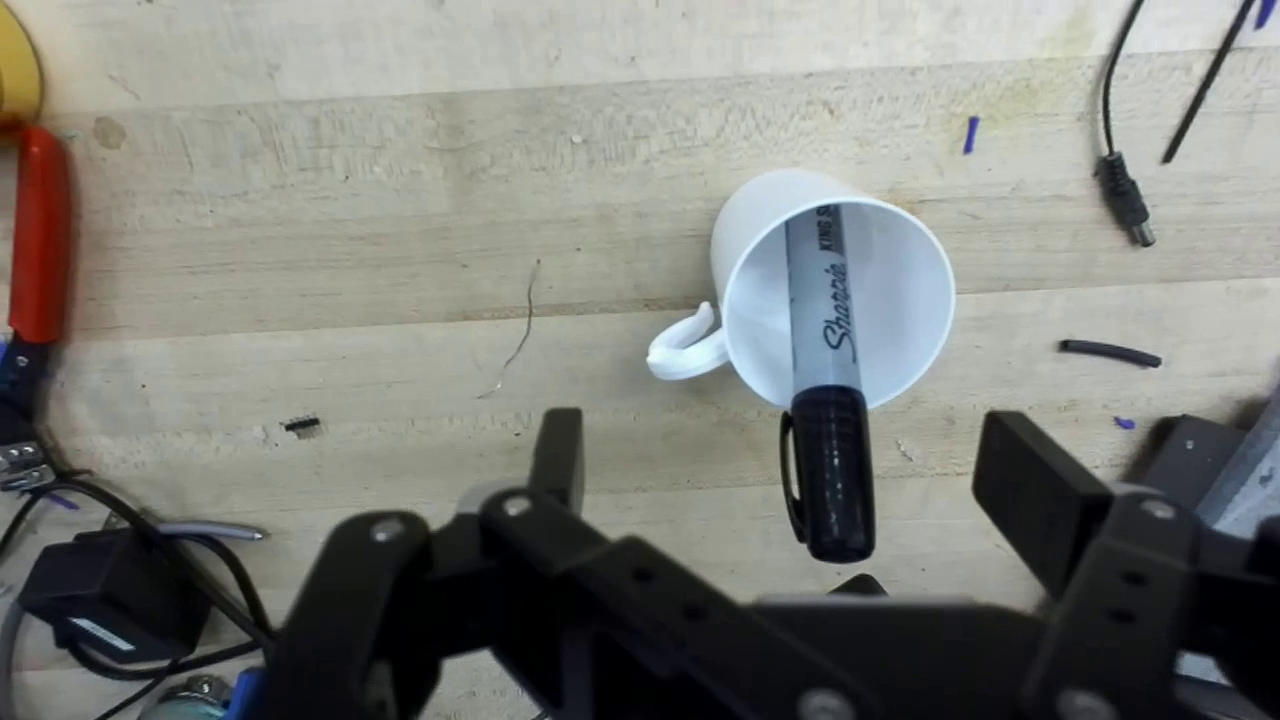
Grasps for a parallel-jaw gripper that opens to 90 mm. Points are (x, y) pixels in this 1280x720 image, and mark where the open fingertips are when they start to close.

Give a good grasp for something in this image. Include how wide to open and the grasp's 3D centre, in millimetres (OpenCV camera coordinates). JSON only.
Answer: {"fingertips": [[685, 275], [942, 220]], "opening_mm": 88, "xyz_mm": [57, -39, 249]}

